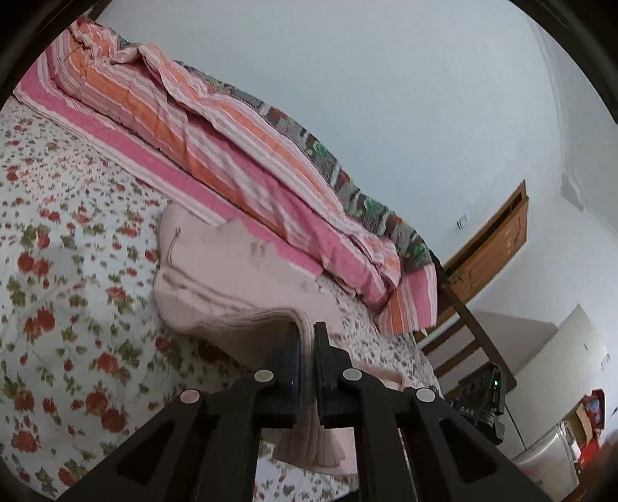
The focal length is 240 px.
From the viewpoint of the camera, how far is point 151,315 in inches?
8.10

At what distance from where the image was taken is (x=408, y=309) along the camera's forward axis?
74.9 cm

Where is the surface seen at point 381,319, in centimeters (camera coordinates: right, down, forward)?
(26.9, 18.1, 80.1)

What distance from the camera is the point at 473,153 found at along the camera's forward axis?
977 mm

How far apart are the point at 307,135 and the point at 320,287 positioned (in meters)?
0.452

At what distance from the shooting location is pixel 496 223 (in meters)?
1.381

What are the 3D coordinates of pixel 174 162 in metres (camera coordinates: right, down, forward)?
(-0.297, -0.240, 0.439)

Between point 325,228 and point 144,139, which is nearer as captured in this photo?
point 144,139

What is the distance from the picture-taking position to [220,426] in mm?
55

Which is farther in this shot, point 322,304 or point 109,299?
point 322,304

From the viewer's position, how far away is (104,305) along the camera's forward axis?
0.534 feet

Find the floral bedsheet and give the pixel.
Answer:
(58,294)

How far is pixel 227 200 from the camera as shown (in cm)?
52.3

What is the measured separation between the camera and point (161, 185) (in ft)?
1.228

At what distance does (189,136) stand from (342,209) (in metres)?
0.507

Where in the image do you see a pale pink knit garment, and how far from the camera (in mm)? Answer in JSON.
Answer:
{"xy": [216, 267], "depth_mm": 325}

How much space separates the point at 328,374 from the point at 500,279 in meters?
2.725

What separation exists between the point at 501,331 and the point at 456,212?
1.484 metres

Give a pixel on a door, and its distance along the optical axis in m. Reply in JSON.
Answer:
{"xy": [494, 247], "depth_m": 1.475}
